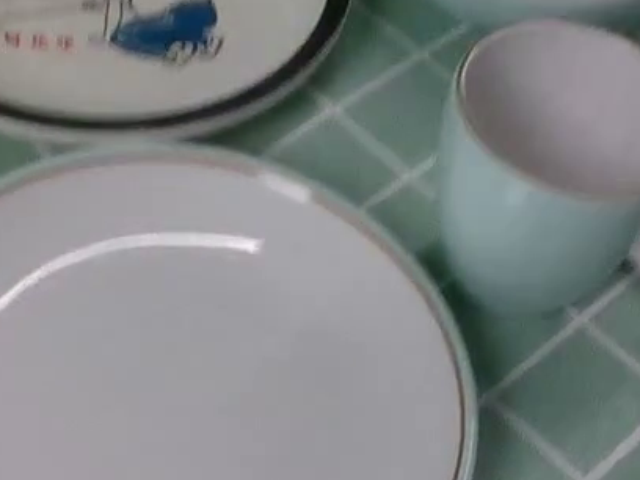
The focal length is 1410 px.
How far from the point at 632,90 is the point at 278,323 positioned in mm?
132

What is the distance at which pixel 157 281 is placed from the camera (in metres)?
0.445

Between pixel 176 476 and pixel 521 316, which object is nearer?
pixel 176 476

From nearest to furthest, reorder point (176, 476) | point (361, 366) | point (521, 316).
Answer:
point (176, 476) < point (361, 366) < point (521, 316)

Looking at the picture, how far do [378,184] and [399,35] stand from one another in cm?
7.8

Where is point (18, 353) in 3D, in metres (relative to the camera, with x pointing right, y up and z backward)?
(-0.090, -0.034, -0.420)

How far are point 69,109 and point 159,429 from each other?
0.429 feet

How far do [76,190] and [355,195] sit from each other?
0.100m

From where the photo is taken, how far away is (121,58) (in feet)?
1.666

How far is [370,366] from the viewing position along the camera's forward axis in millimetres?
433

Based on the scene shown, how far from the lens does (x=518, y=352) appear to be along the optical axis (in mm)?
461

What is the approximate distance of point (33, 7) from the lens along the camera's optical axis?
0.517 meters

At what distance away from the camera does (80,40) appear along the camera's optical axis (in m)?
0.510

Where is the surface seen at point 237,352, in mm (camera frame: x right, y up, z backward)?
(-25, -35, -434)

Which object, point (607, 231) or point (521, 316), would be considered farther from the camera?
point (521, 316)

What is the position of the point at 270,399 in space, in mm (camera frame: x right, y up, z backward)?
(-15, -48, -425)

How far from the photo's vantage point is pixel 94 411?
0.413 meters

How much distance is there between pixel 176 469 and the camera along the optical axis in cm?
40.5

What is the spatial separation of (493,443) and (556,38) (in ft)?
0.419

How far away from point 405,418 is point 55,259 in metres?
0.120

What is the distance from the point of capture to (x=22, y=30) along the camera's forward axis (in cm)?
50.8

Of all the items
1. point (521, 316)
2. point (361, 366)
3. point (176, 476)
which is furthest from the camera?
point (521, 316)
